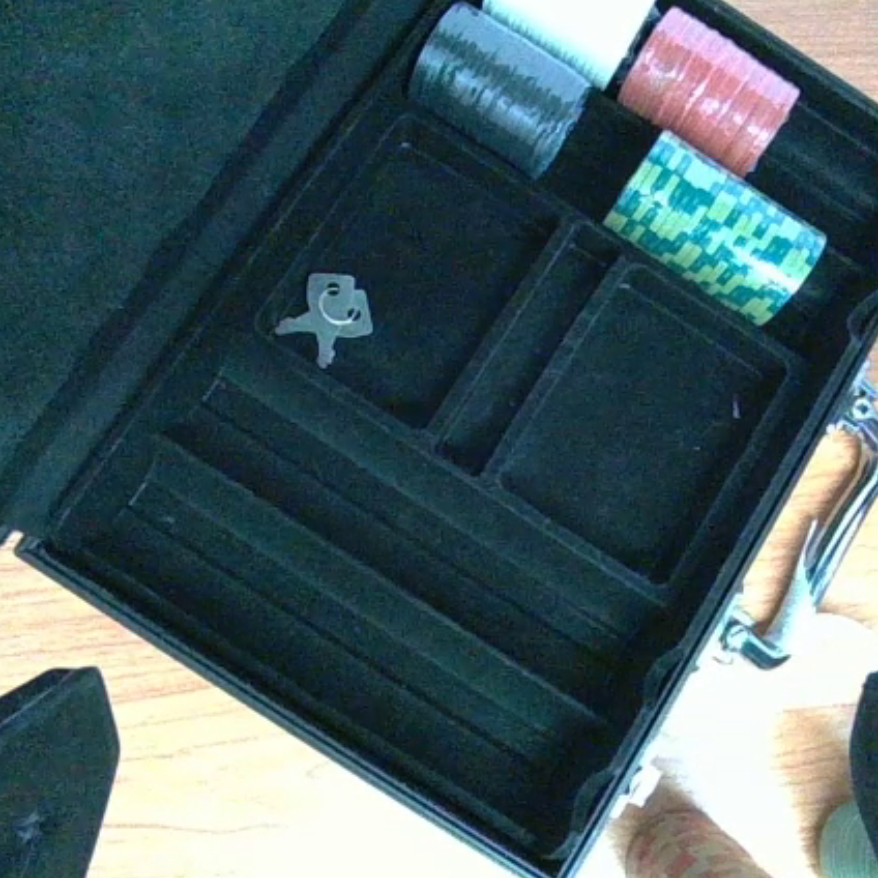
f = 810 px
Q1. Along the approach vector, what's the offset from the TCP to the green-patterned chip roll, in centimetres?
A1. 20.3

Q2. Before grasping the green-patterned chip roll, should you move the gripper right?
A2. Yes.

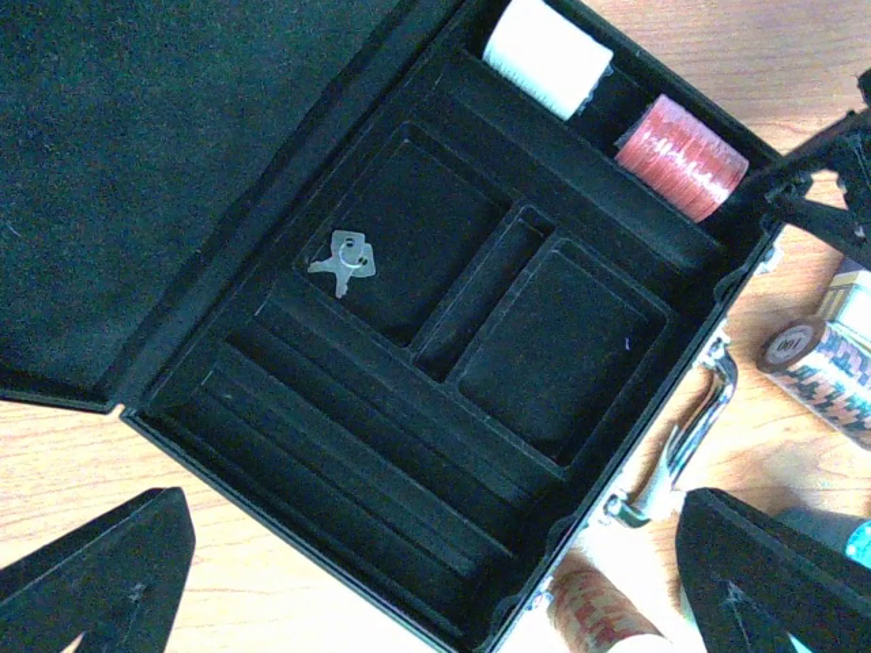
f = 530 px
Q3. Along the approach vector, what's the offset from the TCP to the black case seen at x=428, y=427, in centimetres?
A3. 14.6

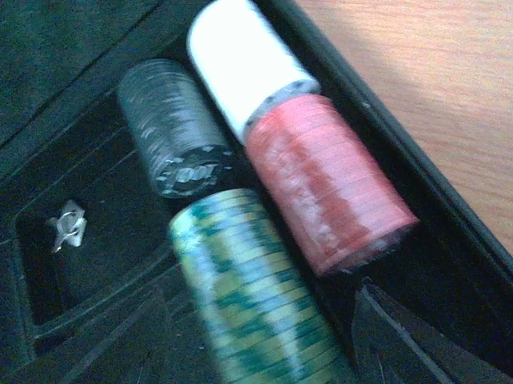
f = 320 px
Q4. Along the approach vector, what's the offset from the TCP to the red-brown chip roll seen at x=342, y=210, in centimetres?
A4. 0.9

